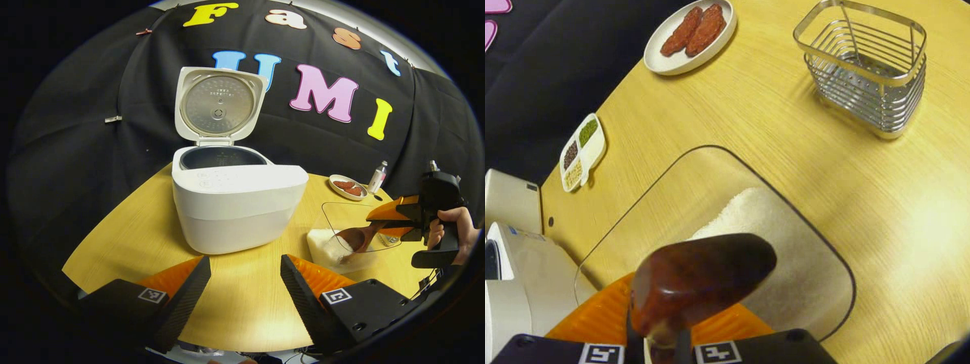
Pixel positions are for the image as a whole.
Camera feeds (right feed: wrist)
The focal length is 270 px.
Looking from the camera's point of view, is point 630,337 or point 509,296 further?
point 509,296

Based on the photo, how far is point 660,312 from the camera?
79 millimetres

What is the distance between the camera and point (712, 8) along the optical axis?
0.379 metres

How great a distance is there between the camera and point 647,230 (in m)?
0.325

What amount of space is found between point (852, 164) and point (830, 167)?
0.023 metres

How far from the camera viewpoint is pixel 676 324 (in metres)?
0.084

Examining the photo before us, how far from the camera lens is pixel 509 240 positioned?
25.4 cm

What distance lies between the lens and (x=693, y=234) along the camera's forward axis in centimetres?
28.6

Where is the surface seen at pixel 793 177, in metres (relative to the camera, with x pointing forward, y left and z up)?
(0.254, -0.066, 0.004)

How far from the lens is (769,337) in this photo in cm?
7.9

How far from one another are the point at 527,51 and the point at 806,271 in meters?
0.683

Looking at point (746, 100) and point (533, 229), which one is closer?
point (746, 100)

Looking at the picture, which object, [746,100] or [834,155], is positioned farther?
[746,100]

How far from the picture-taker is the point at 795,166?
0.257m

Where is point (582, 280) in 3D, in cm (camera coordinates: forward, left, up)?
(29.0, 18.4, -15.8)

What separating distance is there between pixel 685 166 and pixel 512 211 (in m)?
0.436

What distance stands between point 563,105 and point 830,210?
64.1cm
